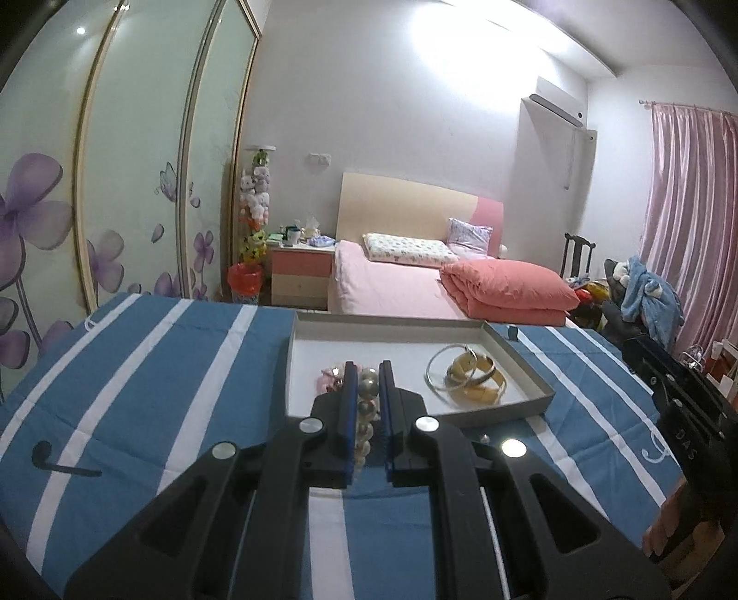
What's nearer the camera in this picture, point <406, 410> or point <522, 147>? point <406, 410>
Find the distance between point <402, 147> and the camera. about 2.06 metres
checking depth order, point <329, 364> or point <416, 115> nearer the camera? point <329, 364>
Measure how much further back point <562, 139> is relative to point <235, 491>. about 2.08 metres
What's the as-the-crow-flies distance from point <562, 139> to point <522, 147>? about 0.63 metres
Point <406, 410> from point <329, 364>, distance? about 0.28 metres
